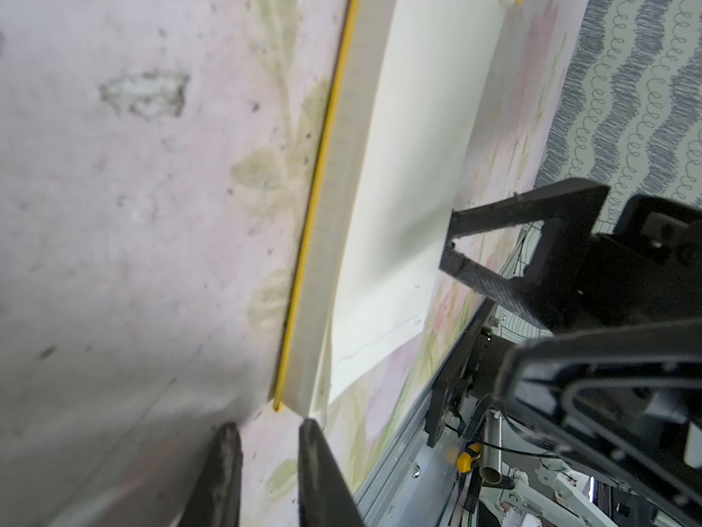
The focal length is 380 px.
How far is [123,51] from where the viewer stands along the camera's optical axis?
0.043 metres

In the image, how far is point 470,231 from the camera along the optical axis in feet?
0.597

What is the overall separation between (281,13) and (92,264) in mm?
54

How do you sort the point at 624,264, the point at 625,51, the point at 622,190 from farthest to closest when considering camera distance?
the point at 622,190
the point at 625,51
the point at 624,264

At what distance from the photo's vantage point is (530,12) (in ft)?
0.800

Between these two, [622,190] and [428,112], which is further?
[622,190]

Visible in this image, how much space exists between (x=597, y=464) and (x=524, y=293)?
0.270 ft

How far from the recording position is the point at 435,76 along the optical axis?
11.2cm

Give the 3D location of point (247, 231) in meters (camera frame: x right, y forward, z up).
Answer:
(-0.022, 0.076, 0.006)

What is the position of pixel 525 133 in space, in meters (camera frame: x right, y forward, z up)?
(0.147, 0.365, 0.109)

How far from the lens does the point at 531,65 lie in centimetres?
30.1

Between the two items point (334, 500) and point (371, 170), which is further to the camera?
point (371, 170)

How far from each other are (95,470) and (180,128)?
0.058 metres

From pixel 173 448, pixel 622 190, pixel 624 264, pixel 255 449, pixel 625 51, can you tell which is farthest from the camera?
pixel 622 190

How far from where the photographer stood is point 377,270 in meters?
0.121

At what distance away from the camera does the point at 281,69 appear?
0.071m

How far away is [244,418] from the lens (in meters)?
0.099

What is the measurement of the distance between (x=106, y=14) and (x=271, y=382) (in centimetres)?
9.0

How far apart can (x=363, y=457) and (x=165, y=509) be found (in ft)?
0.504

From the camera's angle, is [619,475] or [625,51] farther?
[625,51]

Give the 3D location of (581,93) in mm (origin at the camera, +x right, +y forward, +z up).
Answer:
(309, 589, 225)

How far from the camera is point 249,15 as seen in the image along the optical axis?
5.9 cm

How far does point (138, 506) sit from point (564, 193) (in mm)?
185
